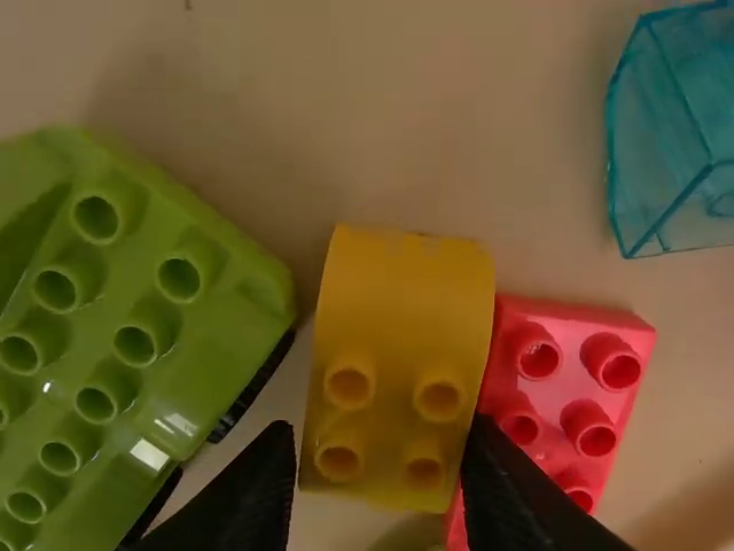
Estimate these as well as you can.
I want to know how far the green block @ (138, 334) is from the camera. Use mm. 81
What is the true 3D distance from the green block @ (138, 334) to point (346, 471) in mm? 45
Which sits closer to the camera, point (330, 519) or point (346, 471), in this frame? point (346, 471)
Work out how far the curved yellow block @ (401, 294) is from the camera's viewpoint. Use mm. 78
Identify the one closer to the camera: the red block @ (579, 396) or point (243, 514). point (243, 514)
What's the distance to point (99, 74) from the camera position in mm? 91
